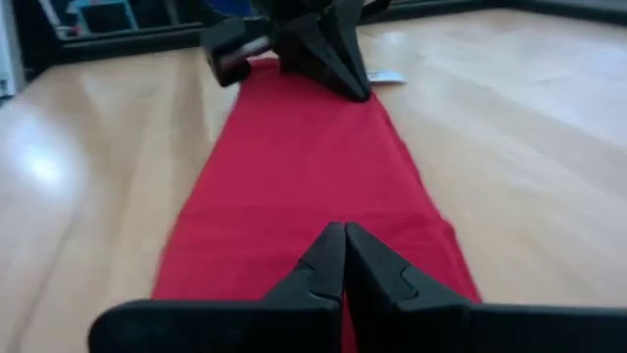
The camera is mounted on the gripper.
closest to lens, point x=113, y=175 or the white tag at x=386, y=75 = Point x=113, y=175.
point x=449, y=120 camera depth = 23 centimeters.
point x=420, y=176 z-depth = 18 centimeters.
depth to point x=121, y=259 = 14 centimeters.
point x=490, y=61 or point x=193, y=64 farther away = Point x=193, y=64.
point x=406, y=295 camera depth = 6 centimeters.
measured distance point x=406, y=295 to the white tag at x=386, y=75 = 28 centimeters.
